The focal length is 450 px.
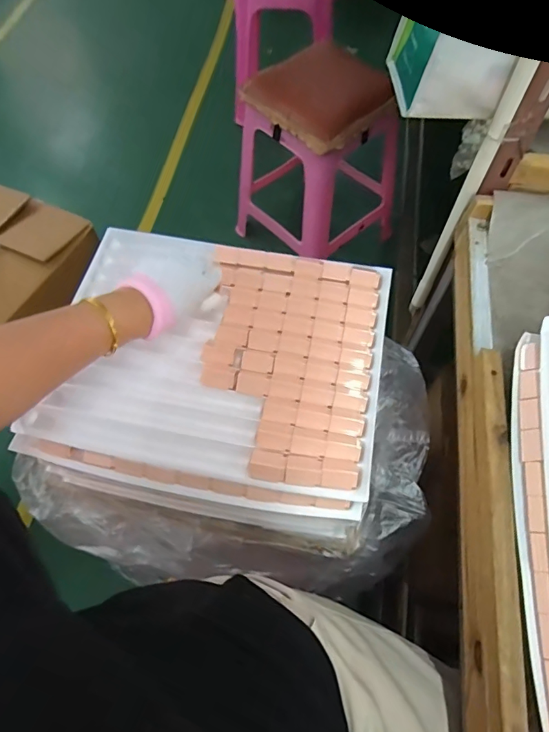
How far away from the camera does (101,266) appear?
2.017 feet

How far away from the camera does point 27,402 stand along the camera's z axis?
37.6 centimetres

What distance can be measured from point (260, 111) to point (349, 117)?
0.205 m

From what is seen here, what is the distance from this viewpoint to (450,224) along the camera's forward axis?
656 mm

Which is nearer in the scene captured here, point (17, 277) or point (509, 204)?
point (509, 204)

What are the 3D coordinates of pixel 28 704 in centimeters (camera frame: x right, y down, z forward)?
(-12.5, 17.2, 22.9)

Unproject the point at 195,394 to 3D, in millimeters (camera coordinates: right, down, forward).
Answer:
(-92, 33, 524)

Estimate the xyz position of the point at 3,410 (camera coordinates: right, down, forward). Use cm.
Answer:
(-21.0, 3.4, 34.9)

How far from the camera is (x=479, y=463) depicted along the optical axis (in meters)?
0.438

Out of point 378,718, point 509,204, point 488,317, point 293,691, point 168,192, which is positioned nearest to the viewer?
point 293,691

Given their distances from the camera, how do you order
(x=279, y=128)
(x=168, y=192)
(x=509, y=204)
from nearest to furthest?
1. (x=509, y=204)
2. (x=279, y=128)
3. (x=168, y=192)

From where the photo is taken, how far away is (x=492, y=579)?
380mm

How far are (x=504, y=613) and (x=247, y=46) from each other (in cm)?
167.2

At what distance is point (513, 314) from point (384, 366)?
0.222m

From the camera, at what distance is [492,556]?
1.264ft

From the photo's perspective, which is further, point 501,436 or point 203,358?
point 203,358

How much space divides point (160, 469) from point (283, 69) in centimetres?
101.1

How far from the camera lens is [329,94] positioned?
1.009 m

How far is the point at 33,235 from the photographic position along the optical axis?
1151 mm

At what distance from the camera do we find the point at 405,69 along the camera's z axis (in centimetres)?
49.9

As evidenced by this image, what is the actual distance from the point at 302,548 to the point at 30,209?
104.2 cm

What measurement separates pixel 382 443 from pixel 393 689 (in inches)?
11.62

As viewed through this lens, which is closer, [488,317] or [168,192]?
[488,317]
